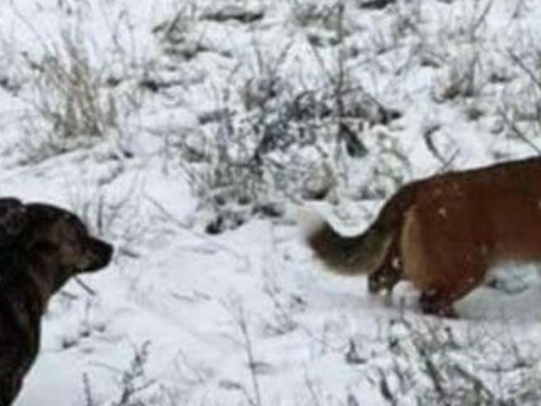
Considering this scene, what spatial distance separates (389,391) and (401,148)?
8.50 feet

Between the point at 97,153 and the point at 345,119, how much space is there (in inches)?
44.6

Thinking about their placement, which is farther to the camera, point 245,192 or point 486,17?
point 486,17

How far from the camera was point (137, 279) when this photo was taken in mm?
7562

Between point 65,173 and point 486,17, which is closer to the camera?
point 65,173

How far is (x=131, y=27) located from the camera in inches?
403

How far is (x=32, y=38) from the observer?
1008cm

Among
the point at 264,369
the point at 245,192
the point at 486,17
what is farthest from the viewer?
the point at 486,17

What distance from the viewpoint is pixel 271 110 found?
9024mm

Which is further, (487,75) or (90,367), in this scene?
(487,75)

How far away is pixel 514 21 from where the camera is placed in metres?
10.2

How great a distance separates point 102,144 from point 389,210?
188 cm

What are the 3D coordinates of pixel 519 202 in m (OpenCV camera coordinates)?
(0.90, 0.00, 7.27)

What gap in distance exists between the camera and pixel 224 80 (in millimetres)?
9611

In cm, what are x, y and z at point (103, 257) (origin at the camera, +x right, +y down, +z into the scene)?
(-56, 18, 670)

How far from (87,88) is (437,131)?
5.20 feet

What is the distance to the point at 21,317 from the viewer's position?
249 inches

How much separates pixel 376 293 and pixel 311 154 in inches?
55.6

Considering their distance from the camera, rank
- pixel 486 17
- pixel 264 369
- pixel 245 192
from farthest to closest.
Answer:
pixel 486 17
pixel 245 192
pixel 264 369

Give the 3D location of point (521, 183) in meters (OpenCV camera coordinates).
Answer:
(0.91, -0.07, 7.30)

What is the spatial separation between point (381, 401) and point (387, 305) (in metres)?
1.08

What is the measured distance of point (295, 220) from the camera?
7.84 metres

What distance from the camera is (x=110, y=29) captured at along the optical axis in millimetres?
10212
